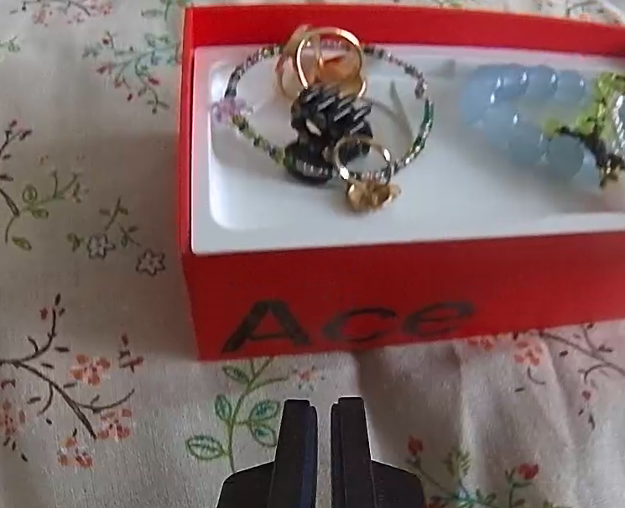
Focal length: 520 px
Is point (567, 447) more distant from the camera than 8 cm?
Yes
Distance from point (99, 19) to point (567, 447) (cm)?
26.1 cm
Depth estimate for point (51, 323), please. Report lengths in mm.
176 mm
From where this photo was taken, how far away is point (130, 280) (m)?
0.189 m
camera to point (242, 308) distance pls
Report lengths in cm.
15.3 cm
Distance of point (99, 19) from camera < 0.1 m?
No
